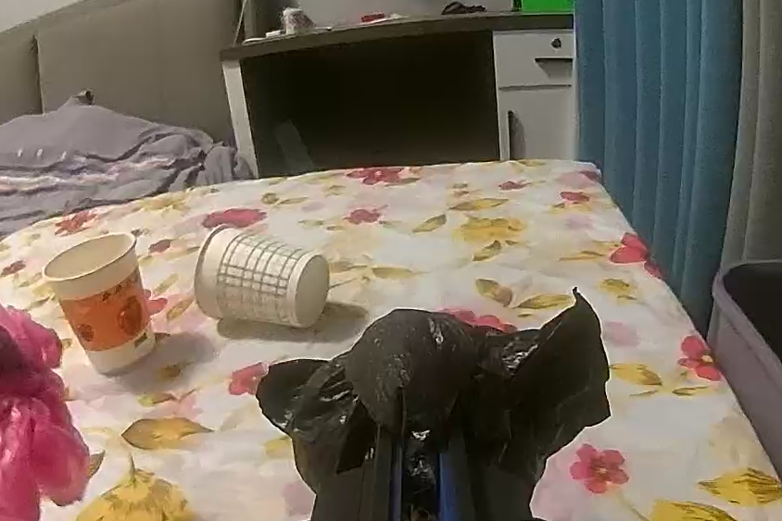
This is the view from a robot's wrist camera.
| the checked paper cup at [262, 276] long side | 9.3 cm |
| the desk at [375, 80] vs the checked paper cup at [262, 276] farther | The desk |
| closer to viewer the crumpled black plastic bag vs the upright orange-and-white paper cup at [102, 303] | The crumpled black plastic bag |
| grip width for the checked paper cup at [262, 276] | 5.9 cm |
